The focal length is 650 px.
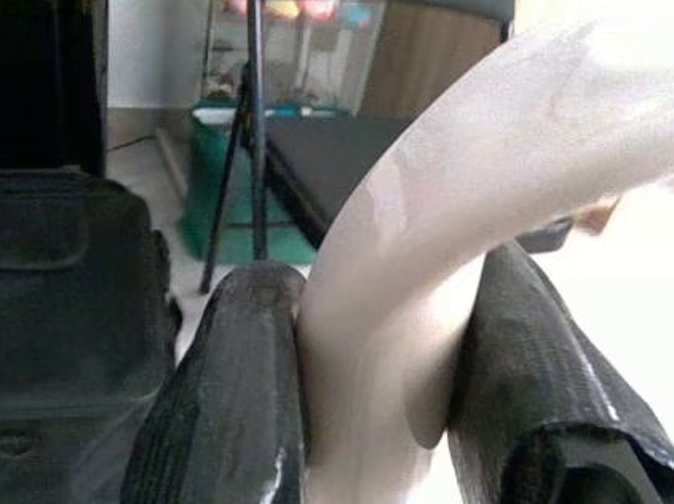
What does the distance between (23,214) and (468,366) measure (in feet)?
3.28

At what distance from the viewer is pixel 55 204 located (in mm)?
983

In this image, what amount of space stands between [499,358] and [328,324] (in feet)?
0.06

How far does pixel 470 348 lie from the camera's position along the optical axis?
2.97 inches

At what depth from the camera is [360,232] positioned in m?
0.07

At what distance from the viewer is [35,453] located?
0.71 metres

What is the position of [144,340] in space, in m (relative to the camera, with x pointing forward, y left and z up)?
(0.778, 0.239, -0.109)

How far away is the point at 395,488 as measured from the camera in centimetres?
8.3

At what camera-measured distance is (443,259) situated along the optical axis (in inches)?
2.48

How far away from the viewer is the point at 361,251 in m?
0.07

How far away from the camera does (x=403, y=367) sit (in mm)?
71

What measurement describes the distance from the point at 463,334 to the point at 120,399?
27.61 inches

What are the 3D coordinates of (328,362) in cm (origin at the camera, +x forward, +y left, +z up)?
(7.1, 0.1, -1.2)

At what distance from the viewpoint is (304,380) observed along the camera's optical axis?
74mm

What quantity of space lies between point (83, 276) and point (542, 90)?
0.88 meters

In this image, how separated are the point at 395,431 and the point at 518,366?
19 millimetres

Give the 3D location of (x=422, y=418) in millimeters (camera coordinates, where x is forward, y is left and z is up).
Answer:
(78, -10, -20)

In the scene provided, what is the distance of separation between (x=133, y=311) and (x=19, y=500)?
0.27 meters
